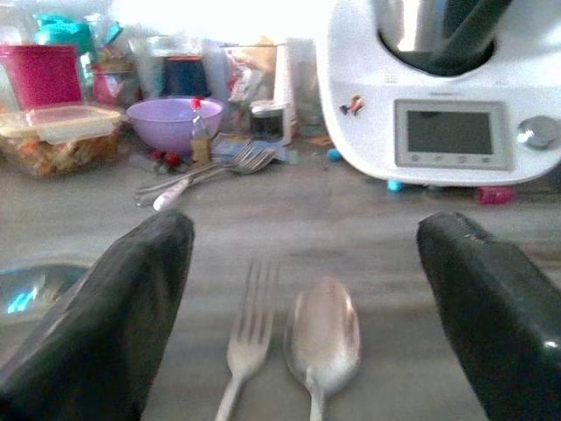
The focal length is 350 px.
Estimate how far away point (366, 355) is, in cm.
18.8
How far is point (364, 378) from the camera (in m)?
0.176
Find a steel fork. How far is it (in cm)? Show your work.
Pixel: (250, 337)
Endpoints: (230, 340), (267, 347)
Span in the image = sqrt((267 - 230)^2 + (347 - 340)^2) = 38 px
Real span ≈ 2.1 cm
Distance = focal length * real span / span in the image = 350 * 2.1 / 38 = 19.3 cm
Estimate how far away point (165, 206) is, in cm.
34.9
